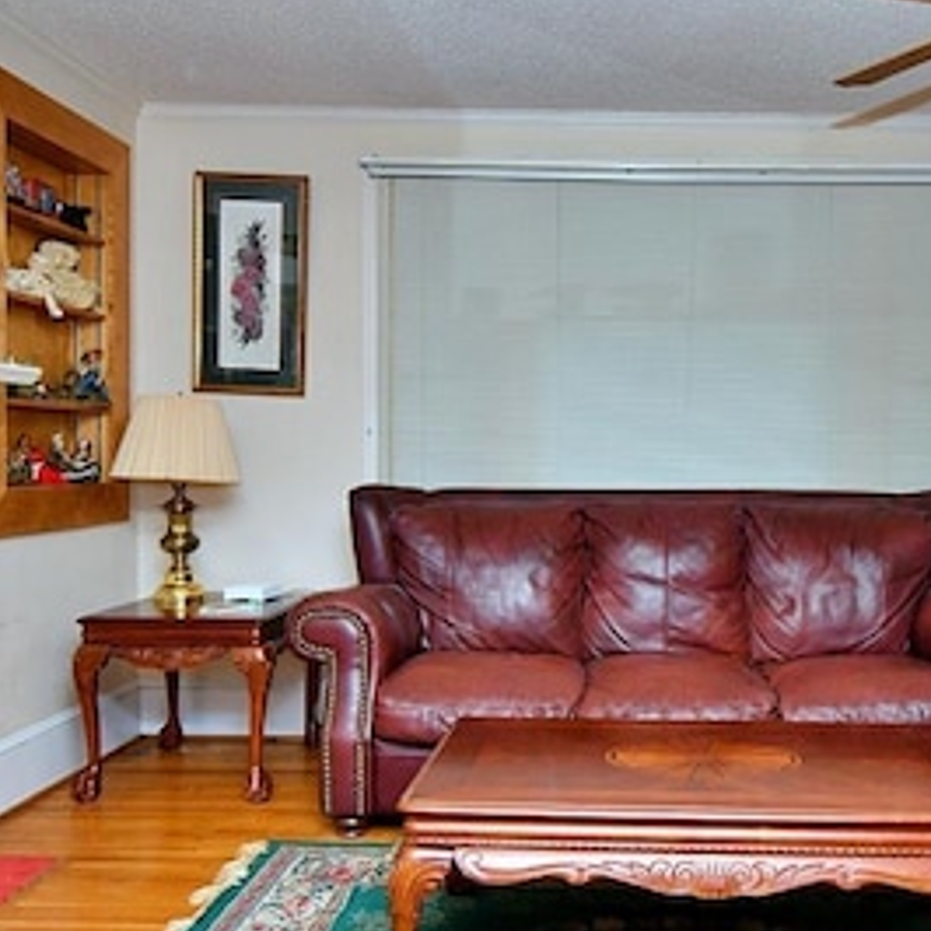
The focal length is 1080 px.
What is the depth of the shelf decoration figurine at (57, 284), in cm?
349.0
